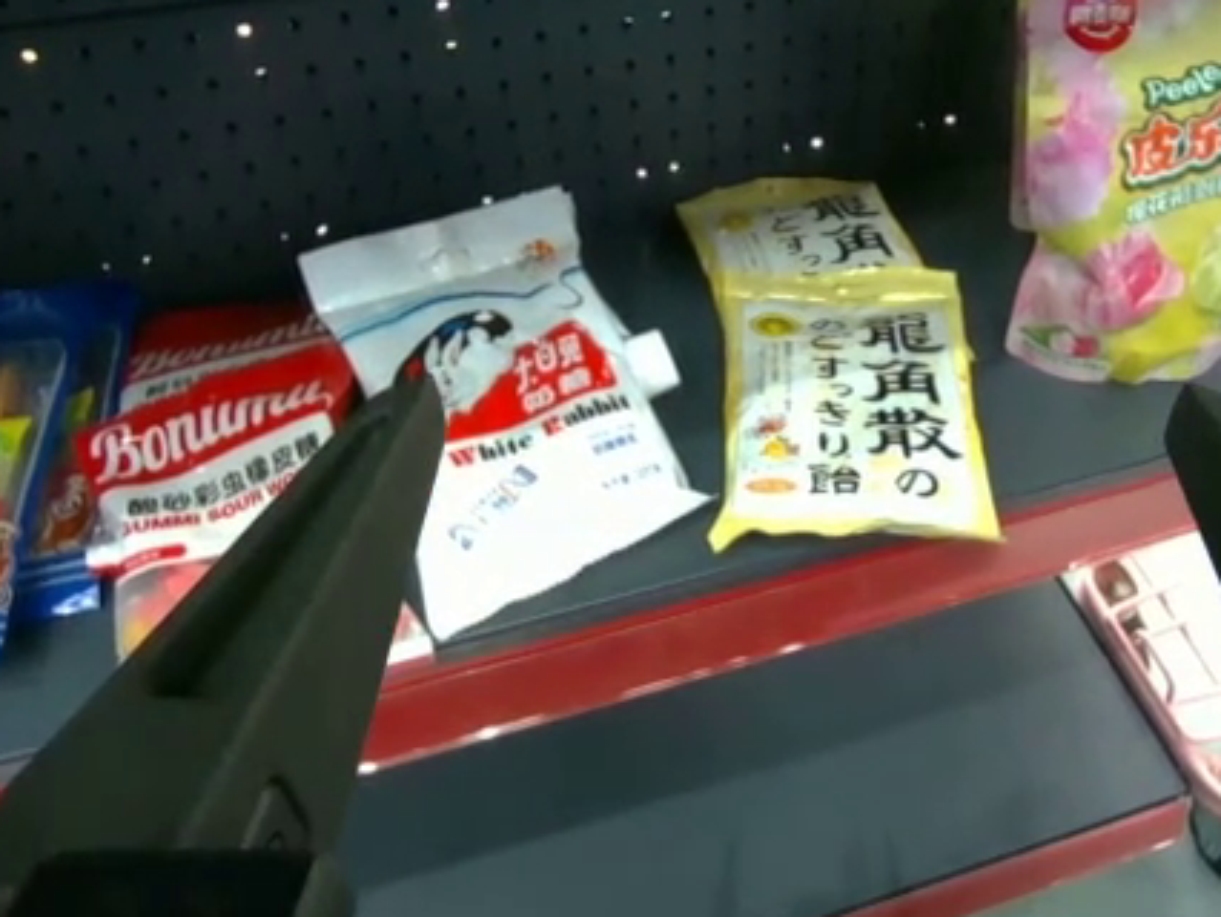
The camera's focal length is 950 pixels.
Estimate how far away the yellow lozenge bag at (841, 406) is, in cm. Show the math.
Actual span ≈ 12.3 cm
Edge pixels: (725, 410), (974, 403)
Span in the image = √((974 - 725)² + (410 - 403)²) = 249 px
Distance = focal length × actual span / span in the image = 950 × 12.3 / 249 = 46.9 cm
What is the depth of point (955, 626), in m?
0.850
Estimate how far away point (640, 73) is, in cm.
54.3
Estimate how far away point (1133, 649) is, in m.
0.812
